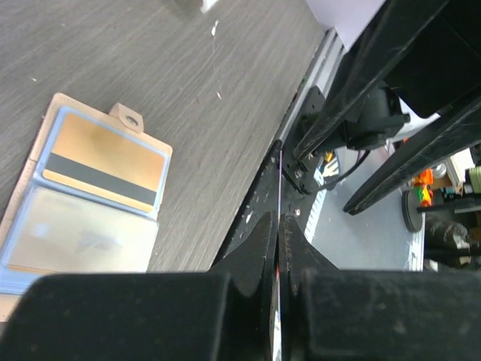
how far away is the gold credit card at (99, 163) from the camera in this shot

26 centimeters

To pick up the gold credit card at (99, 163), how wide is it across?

5 centimeters

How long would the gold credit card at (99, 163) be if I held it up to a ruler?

8 centimeters

